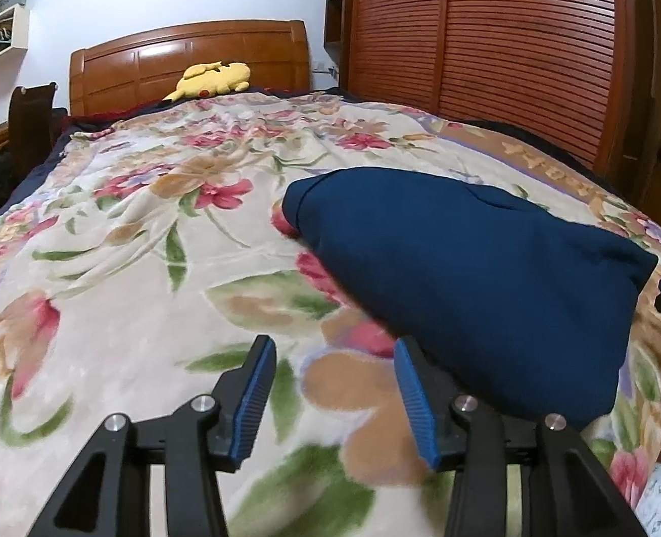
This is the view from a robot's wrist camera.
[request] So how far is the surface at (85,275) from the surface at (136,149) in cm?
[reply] 69.0
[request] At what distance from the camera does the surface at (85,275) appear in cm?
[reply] 26.8
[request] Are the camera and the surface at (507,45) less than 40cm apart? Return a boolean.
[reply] False
